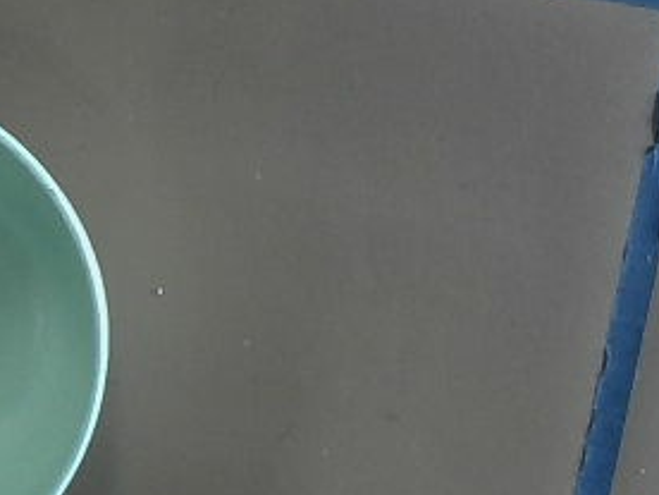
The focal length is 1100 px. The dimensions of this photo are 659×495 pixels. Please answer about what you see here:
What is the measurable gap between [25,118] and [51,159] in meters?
0.015

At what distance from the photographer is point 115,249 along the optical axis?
0.330 metres

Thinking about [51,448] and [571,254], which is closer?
[51,448]

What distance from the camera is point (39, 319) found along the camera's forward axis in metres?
0.316

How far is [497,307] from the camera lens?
326 mm

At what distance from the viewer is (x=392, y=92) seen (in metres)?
0.324

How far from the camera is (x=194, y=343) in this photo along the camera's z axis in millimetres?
330

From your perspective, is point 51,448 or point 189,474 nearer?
point 51,448

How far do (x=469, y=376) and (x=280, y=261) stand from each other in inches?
2.56

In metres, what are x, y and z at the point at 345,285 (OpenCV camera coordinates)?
(0.005, 0.011, 0.327)

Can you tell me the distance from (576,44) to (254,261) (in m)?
0.114

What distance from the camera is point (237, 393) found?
33.0cm

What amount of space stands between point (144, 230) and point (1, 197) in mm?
47

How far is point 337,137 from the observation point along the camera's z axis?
0.325 meters

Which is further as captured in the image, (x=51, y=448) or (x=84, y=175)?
(x=84, y=175)

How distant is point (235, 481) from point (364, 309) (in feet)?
0.211

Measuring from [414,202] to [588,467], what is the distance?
0.093 metres

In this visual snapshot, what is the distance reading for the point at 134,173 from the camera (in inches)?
12.92

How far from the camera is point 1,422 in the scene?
12.42 inches

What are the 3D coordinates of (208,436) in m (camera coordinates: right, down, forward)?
(-0.036, 0.056, 0.331)

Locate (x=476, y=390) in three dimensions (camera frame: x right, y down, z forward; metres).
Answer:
(0.043, 0.042, 0.327)
